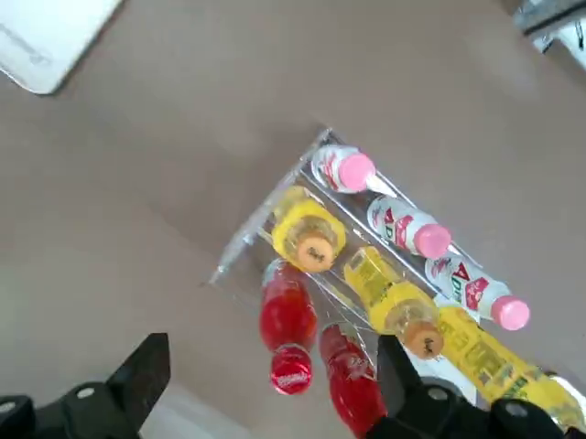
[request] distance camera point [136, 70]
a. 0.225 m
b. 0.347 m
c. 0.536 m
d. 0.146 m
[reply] c
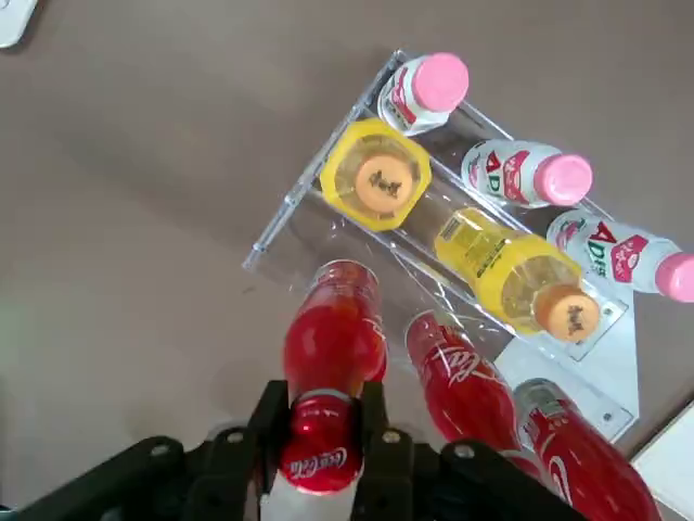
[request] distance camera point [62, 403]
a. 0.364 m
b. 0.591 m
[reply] b
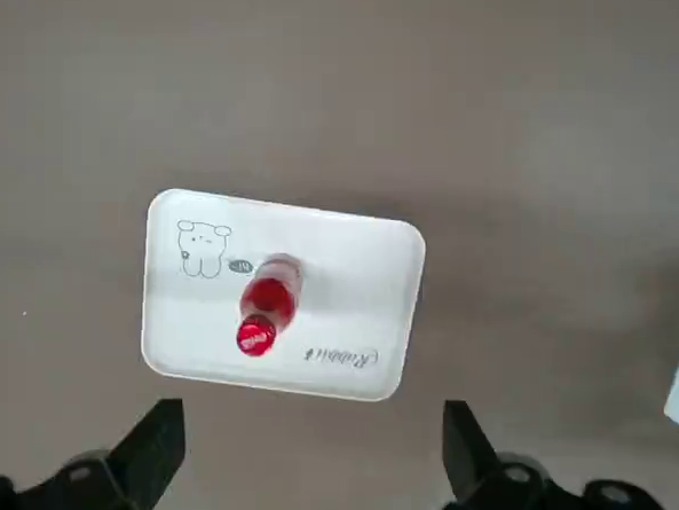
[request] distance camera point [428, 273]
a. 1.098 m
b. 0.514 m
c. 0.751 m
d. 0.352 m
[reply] b
